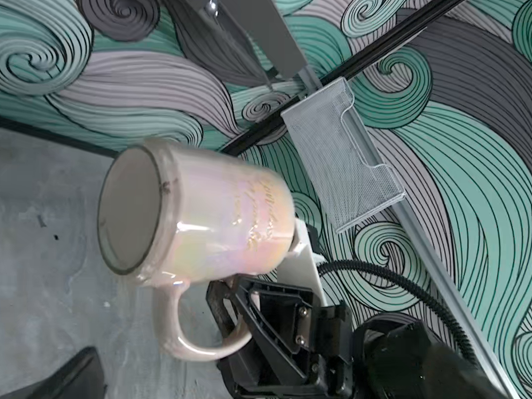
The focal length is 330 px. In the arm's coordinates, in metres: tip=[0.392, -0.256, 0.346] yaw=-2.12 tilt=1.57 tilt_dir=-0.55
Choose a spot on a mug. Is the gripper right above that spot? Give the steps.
Mug: pixel (221, 218)
Going straight down, the gripper lands: below the picture
Gap right in the picture ≈ 0.007 m
Gap up in the picture ≈ 0.102 m
Picture right, in the arm's axes = (cos(yaw), sin(yaw)) = (cos(-2.12), sin(-2.12)) = (-0.522, -0.853)
Picture up, in the arm's axes = (-sin(yaw), cos(yaw)) = (0.853, -0.522)
Move = gap right × picture right + gap up × picture up = 0.007 × (-0.522, -0.853) + 0.102 × (0.853, -0.522) = (0.083, -0.059) m
New position = tip + move = (0.392, -0.256) + (0.083, -0.059) = (0.475, -0.315) m
Distance to move = √(0.083² + (-0.059)²) = 0.102 m
Lined up (within 0.02 m)? 0.102 ≥ 0.02, so no
